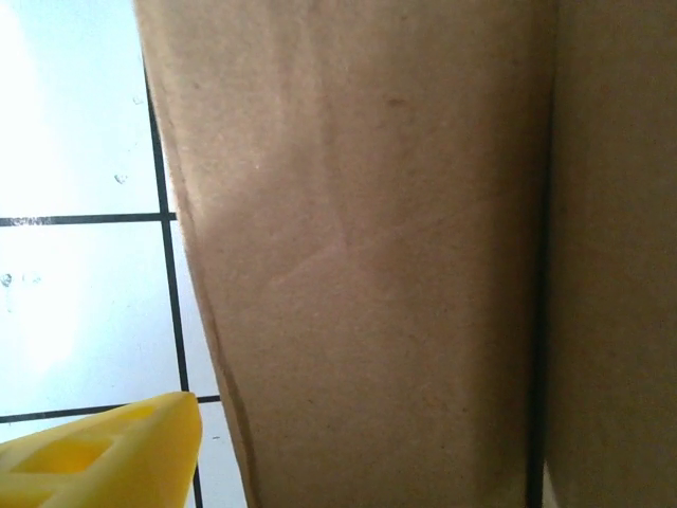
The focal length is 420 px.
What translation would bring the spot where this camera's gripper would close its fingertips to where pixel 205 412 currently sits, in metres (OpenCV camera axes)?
(-0.074, 0.049, 0.134)

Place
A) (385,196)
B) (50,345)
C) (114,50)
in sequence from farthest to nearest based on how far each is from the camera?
(50,345) > (114,50) > (385,196)

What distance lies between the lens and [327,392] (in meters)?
0.063

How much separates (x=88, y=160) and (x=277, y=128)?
0.569 feet

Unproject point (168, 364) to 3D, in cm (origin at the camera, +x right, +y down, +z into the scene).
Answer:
(-8.8, 5.5, 21.7)

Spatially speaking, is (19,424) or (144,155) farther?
(19,424)

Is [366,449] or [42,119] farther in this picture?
[42,119]

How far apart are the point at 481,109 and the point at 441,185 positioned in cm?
1.0

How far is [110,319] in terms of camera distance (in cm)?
20.6

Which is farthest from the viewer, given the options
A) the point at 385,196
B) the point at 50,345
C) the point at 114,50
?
the point at 50,345

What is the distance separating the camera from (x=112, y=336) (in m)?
0.208

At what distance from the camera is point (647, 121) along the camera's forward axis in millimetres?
39

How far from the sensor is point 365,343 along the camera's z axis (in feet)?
0.199

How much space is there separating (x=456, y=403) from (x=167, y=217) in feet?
0.565

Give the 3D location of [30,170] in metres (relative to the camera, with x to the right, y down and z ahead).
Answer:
(-0.137, -0.039, 0.183)

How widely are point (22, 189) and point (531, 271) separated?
21.3 centimetres

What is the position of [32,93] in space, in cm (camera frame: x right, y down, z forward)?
(-13.0, -7.0, 17.6)

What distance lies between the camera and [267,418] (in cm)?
6.6

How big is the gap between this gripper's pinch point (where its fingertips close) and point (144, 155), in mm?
156

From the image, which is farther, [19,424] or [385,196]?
[19,424]

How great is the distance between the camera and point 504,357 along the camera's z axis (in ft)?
0.205

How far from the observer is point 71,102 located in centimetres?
17.9

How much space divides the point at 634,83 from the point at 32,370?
25.6cm

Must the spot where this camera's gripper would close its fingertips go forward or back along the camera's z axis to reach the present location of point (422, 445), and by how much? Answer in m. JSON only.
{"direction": "back", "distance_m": 0.027}

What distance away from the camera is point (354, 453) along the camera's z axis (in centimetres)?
6.7

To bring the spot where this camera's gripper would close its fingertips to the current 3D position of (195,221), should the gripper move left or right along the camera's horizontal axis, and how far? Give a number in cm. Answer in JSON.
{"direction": "left", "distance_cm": 2.1}

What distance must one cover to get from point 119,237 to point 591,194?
0.200 metres
